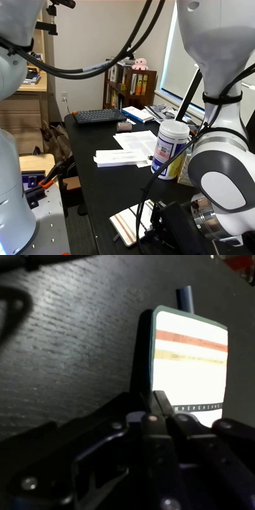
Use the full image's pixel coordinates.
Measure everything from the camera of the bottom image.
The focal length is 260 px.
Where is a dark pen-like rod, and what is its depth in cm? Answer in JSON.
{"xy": [187, 299], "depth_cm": 19.2}
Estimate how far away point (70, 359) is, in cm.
15.0
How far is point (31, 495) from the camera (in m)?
0.081
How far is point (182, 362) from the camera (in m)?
0.192
